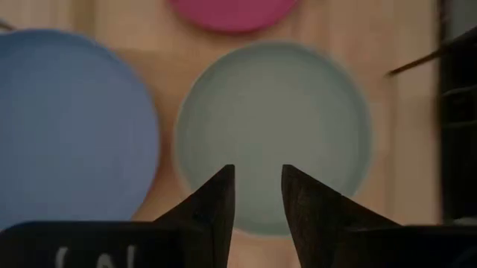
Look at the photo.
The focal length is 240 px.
The horizontal offset in the image from the tool tip to the blue plate at (x=80, y=144) is 6.3 in left.
Along the gripper's pointing direction, the blue plate at (x=80, y=144) lies ahead of the fingertips by 4.3 in.
The pale grey plate at (x=273, y=112) sits 9.6 in from the camera.
The pale grey plate at (x=273, y=112) is positioned to the gripper's right.
